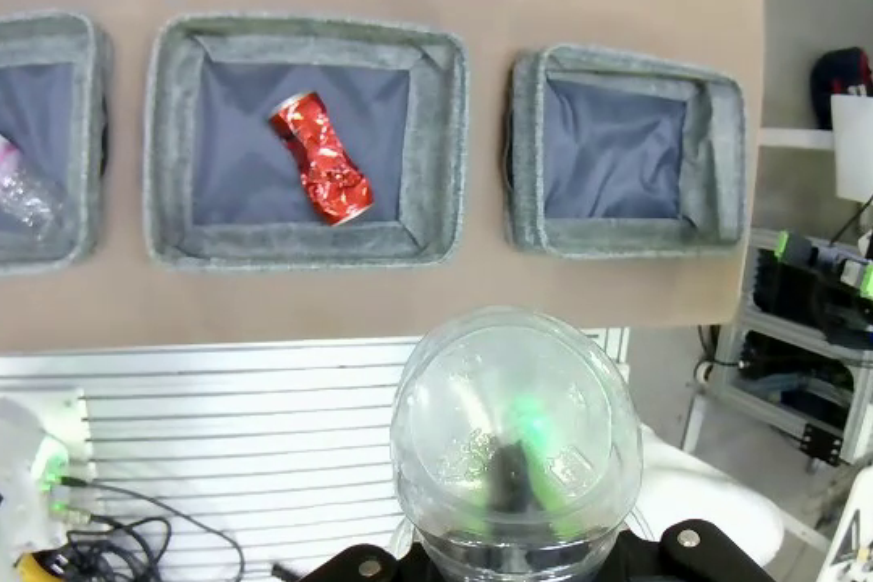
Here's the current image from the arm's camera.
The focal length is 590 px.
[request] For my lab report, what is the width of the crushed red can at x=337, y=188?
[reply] Approximately 0.045 meters.
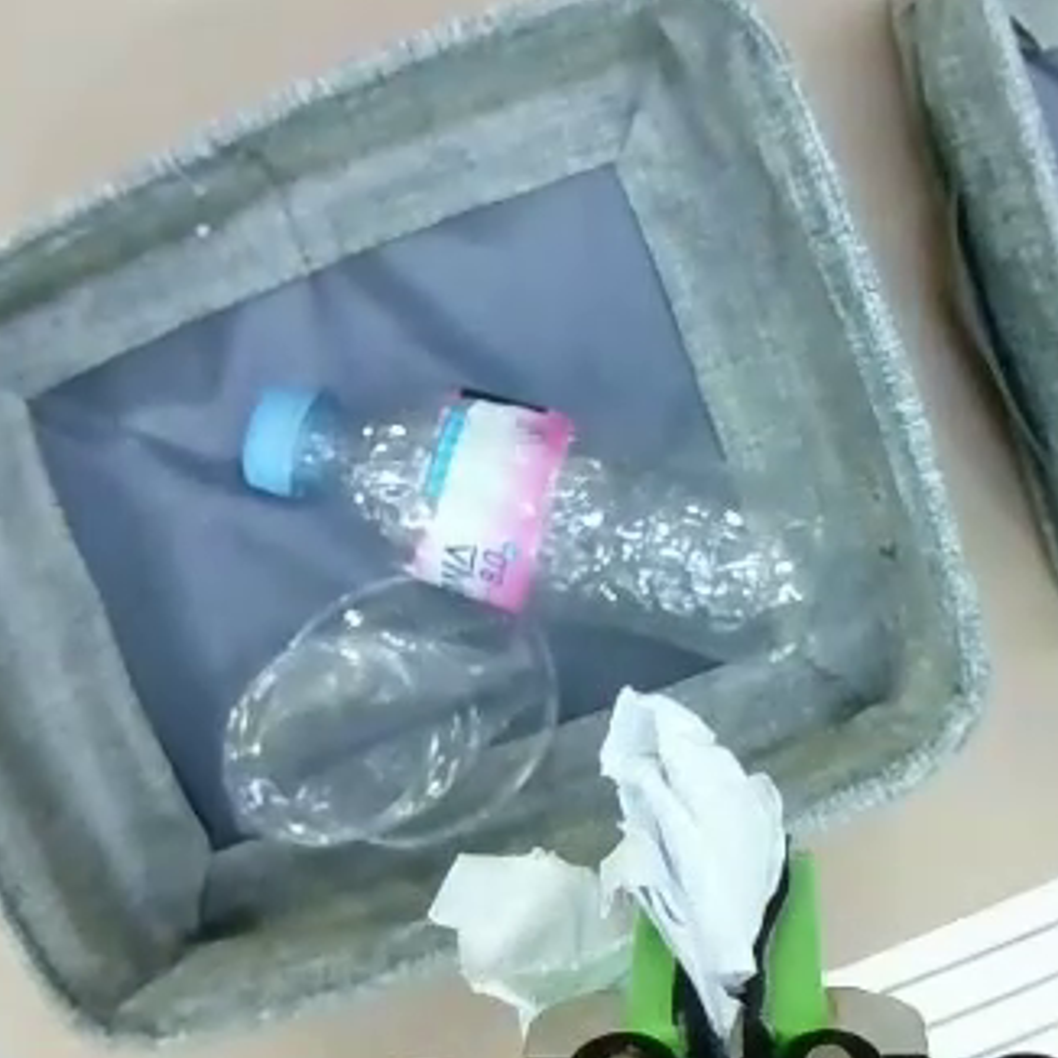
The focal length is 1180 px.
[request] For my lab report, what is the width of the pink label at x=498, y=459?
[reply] Approximately 0.033 meters.
